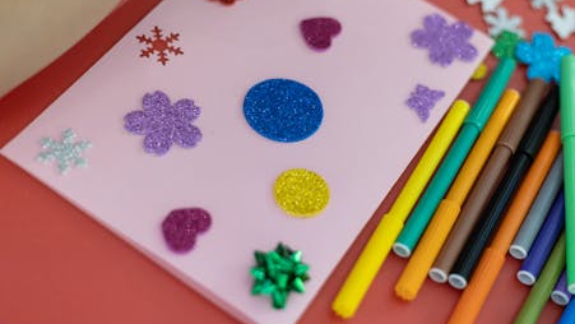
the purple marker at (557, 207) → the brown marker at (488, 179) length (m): 0.041
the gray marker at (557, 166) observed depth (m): 0.722
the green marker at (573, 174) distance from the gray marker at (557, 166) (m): 0.014
